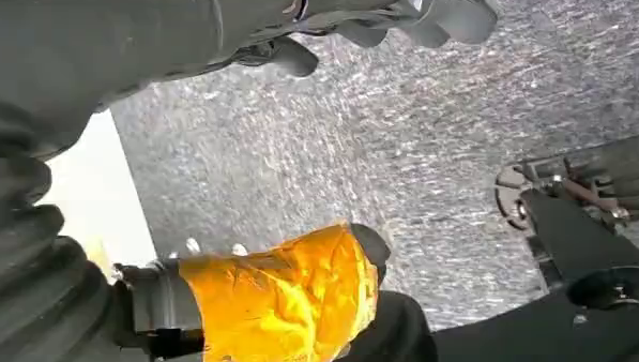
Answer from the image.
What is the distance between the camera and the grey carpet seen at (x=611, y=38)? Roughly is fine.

The range from the camera to the grey carpet seen at (x=611, y=38) is 499 mm.

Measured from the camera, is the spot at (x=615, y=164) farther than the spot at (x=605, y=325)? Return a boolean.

true

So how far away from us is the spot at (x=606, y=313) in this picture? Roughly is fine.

The spot at (x=606, y=313) has a depth from the camera of 199 mm.

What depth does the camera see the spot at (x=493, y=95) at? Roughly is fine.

The image puts the spot at (x=493, y=95) at a depth of 614 mm.

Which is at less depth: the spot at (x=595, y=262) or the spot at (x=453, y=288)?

Of the spot at (x=595, y=262) and the spot at (x=453, y=288), nearest the camera position is the spot at (x=595, y=262).

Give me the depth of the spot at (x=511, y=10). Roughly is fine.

The distance from the camera to the spot at (x=511, y=10) is 562 mm.

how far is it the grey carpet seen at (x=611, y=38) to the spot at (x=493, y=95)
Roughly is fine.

The actual distance between the grey carpet seen at (x=611, y=38) and the spot at (x=493, y=95) is close to 162 mm.

